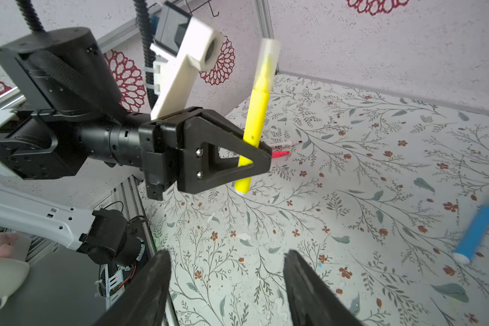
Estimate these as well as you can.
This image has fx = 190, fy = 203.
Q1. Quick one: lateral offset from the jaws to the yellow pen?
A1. Right: 1.3 inches

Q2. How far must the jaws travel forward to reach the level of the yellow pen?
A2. 3.7 inches

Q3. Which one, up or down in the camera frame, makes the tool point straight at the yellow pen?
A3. Up

